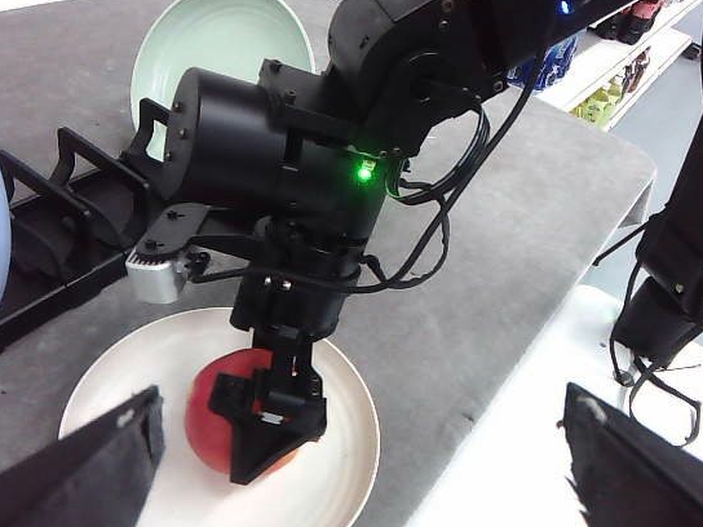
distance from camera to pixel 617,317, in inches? 23.3 in
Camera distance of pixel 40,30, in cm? 76.7 cm
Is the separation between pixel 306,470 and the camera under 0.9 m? yes
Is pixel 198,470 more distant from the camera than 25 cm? yes
